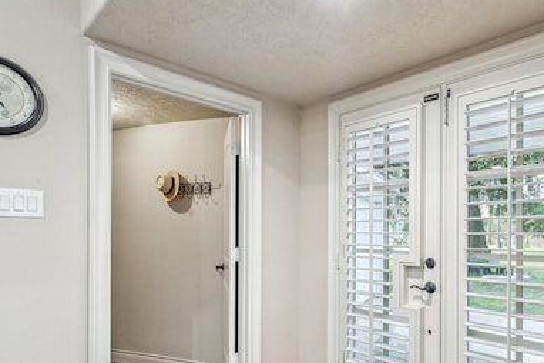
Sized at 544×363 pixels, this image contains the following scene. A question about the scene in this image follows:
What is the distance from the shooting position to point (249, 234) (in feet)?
8.59

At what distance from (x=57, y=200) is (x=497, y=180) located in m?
2.11

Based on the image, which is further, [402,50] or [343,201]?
[343,201]

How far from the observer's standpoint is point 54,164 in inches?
79.3

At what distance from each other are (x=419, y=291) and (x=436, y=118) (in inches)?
38.5

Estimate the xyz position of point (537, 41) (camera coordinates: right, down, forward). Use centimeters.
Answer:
(122, -64, 162)

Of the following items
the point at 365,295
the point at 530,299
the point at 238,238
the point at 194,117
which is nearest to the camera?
the point at 530,299

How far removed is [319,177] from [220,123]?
1.19 m

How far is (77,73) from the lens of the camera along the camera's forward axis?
2.11 m

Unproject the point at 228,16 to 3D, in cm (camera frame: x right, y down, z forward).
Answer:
(-17, -73, 184)

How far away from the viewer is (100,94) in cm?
215

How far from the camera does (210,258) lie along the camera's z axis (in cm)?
341

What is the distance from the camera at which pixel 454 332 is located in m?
1.79

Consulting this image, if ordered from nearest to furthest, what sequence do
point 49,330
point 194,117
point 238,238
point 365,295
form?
1. point 49,330
2. point 365,295
3. point 238,238
4. point 194,117

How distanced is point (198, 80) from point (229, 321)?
1.60 meters

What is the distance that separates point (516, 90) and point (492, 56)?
244 millimetres

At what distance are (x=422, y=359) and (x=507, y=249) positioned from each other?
2.69 ft

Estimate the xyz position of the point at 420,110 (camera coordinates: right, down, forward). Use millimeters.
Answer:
(857, -403, 2092)

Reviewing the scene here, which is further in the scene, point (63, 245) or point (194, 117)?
point (194, 117)

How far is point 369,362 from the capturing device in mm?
2199

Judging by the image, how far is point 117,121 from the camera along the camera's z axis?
12.6 ft

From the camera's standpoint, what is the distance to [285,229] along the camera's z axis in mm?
2803

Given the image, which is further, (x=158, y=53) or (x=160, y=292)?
(x=160, y=292)
